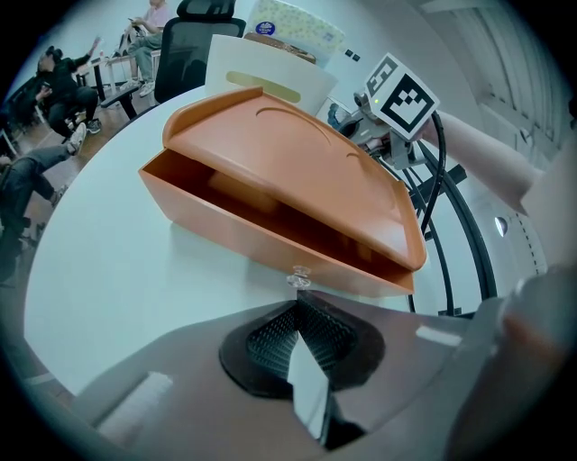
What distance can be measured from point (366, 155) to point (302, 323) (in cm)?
20.1

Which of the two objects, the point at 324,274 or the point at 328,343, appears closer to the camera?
the point at 328,343

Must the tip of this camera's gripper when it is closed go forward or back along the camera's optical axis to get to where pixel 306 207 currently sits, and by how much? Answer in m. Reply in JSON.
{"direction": "back", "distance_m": 0.023}

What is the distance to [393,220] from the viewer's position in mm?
134

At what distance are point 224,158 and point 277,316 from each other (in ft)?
0.335

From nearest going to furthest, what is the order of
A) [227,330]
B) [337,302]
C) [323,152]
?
[227,330], [337,302], [323,152]

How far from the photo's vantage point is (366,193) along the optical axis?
11.9cm

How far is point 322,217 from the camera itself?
0.089 meters

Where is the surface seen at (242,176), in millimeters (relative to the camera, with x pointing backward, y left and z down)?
(-79, 30, -33)

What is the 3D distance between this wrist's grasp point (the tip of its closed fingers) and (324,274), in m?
0.027

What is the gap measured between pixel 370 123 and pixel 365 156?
0.045 metres

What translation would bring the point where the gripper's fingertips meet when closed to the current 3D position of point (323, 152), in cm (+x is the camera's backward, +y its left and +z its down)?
(-0.4, -2.1, -12.4)

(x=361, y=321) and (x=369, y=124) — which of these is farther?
(x=369, y=124)

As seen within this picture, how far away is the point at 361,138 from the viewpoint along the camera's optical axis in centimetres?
15.3

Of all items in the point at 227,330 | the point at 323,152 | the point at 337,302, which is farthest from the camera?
the point at 323,152

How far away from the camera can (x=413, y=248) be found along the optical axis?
128 mm

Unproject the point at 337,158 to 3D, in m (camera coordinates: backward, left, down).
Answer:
(-0.121, -0.045, -0.069)

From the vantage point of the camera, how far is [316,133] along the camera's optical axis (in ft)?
0.406

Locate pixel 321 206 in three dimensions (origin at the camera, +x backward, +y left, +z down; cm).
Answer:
(-8.9, -2.0, -1.5)

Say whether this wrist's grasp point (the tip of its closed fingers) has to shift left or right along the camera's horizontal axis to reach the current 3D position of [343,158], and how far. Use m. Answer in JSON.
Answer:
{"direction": "right", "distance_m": 0.046}

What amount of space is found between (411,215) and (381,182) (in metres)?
0.066

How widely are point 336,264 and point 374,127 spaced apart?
0.171 meters

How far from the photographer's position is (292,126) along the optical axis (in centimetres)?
11.4

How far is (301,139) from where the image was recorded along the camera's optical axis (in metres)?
0.112

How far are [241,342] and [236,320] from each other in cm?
2.0

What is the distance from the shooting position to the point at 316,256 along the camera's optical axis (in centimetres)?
10.1

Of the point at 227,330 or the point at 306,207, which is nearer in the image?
the point at 227,330
